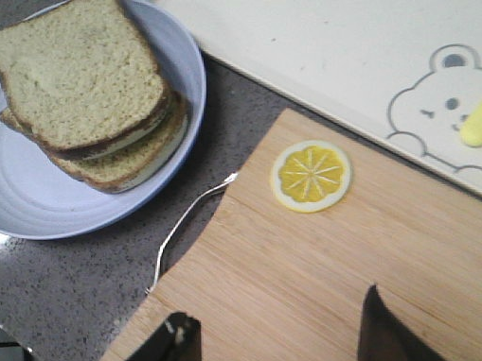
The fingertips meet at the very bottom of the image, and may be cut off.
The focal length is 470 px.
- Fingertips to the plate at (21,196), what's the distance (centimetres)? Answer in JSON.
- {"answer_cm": 34.2}
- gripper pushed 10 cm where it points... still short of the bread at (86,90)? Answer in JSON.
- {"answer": true}
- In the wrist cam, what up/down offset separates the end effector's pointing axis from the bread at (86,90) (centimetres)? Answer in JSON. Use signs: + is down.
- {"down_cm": -3.7}
